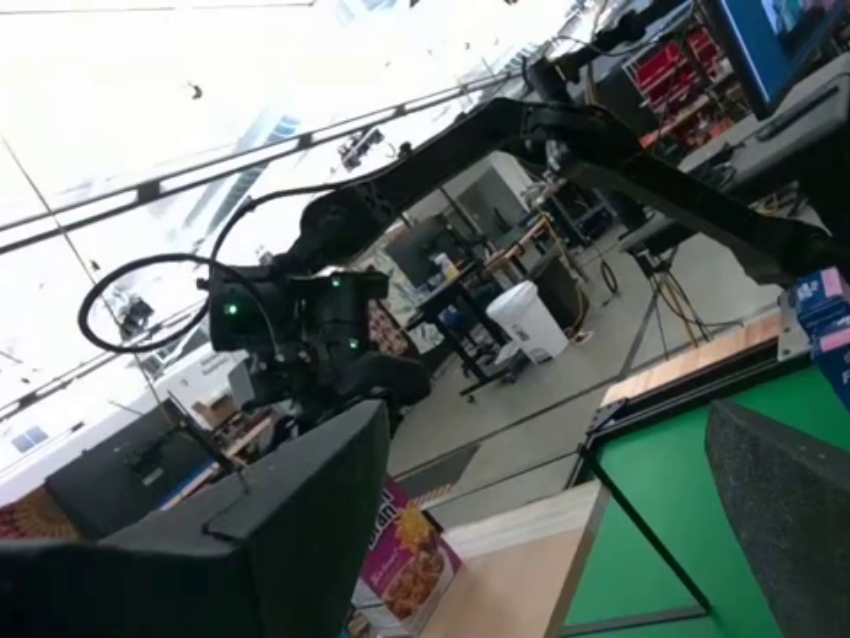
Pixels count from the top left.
<question>Check the wrist cam and decide if the hand goes up or down to aim at the pink Raisin Bran box at (411, 564).</question>
<answer>Down.</answer>
<question>How far does the pink Raisin Bran box at (411, 564) sit to either side of the jaws? I need it in mm.</question>
<answer>Left: 77 millimetres.</answer>
<question>Going 570 millimetres along the direction the fingers point: short of the pink Raisin Bran box at (411, 564) still? (Y/N)</question>
<answer>N.</answer>
